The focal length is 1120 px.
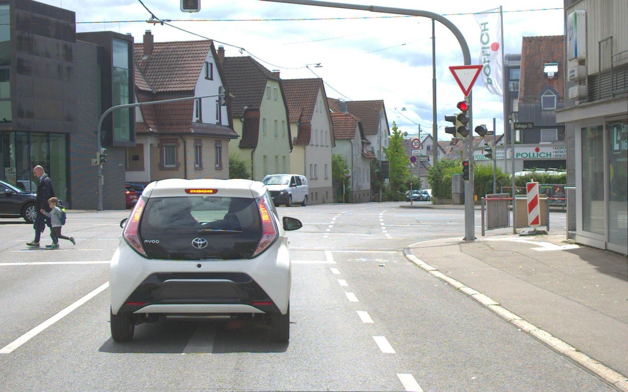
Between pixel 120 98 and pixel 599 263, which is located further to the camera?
pixel 120 98

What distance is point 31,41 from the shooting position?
51778 millimetres

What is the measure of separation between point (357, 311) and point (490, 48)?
53.2m

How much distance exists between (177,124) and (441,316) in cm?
6041

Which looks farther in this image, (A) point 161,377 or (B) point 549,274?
(B) point 549,274

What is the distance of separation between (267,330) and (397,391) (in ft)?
6.97

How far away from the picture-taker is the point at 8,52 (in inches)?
2034

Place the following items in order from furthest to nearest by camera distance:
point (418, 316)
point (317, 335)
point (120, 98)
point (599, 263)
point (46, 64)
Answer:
point (120, 98) → point (46, 64) → point (599, 263) → point (418, 316) → point (317, 335)

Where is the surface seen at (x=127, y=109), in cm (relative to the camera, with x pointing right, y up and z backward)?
(-939, 419, -5697)

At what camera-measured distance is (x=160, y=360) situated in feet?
30.1

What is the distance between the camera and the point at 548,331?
11.2m

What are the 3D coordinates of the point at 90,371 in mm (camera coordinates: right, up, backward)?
(-1710, -1382, -8654)

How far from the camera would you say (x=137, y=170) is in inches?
2801

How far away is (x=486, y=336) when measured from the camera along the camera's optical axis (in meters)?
11.0

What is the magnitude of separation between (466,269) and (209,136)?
56238mm

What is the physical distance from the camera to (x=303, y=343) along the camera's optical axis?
1029 centimetres

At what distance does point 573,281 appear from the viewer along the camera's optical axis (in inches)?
619

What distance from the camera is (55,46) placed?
53.8 m

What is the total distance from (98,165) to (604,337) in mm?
50996

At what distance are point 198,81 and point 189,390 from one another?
65233mm

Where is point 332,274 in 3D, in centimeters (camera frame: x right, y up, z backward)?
(32, -129, -1762)

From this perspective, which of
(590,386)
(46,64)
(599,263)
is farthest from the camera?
(46,64)

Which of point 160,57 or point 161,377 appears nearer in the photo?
point 161,377
